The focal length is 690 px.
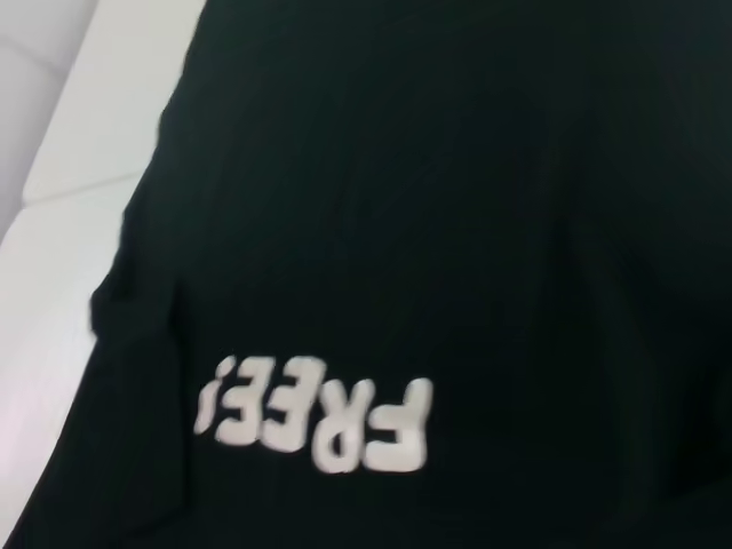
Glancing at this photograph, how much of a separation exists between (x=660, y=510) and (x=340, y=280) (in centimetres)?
21.5

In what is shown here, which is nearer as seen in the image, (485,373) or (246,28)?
(485,373)

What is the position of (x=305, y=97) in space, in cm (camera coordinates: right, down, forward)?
(-4.9, -13.2, 51.1)

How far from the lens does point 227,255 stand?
49.0cm

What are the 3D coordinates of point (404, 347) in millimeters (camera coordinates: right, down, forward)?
(16, 37, 359)

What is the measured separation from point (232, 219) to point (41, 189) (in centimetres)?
36.4

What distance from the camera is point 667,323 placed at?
0.916ft

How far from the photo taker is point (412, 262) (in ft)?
1.25

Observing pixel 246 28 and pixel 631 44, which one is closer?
pixel 631 44

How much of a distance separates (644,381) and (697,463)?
3.6cm

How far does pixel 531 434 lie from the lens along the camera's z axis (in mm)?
298

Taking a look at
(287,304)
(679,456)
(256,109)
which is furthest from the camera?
(256,109)

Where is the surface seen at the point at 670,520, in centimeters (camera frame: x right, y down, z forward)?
(10.7, 8.8, 25.2)

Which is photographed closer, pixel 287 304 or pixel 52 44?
pixel 287 304

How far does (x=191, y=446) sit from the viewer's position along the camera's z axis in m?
0.43

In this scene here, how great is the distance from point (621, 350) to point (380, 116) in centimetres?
23.2

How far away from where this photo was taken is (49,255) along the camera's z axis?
2.224ft

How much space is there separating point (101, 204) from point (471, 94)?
0.40 metres

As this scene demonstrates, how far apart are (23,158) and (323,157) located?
534 mm

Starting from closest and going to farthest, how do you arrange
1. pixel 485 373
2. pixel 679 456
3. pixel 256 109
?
pixel 679 456, pixel 485 373, pixel 256 109

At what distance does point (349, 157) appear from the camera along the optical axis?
45.1 cm

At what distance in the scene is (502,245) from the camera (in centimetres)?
34.6

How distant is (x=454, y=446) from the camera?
318mm
